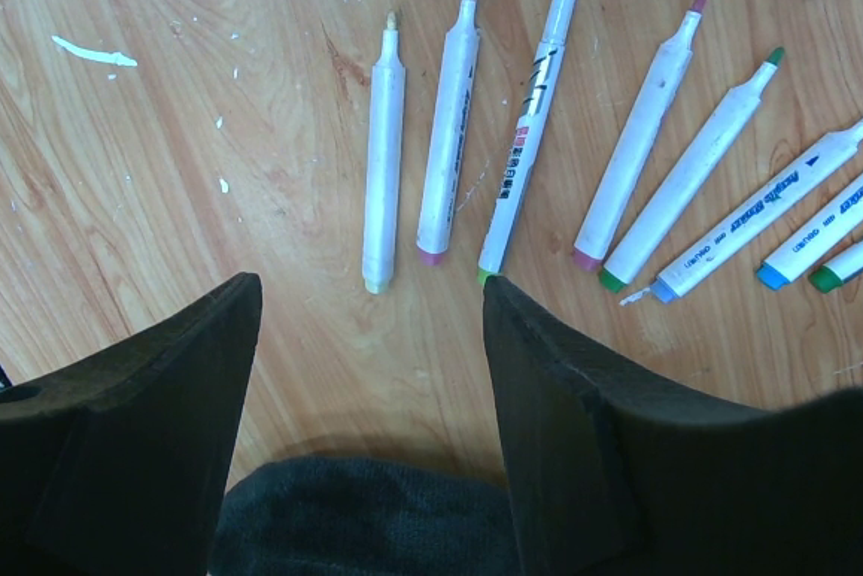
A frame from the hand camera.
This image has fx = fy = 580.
In the approach direction, what's the distance between the fingertips and the white pen near x=388, y=82?
[a] 4.7 centimeters [b] 9.9 centimeters [c] 20.7 centimeters
b
Could you work out how far sideways the hand needs to shift to line up with the white pen near x=388, y=82? [cm]
Right by 0.4 centimeters.
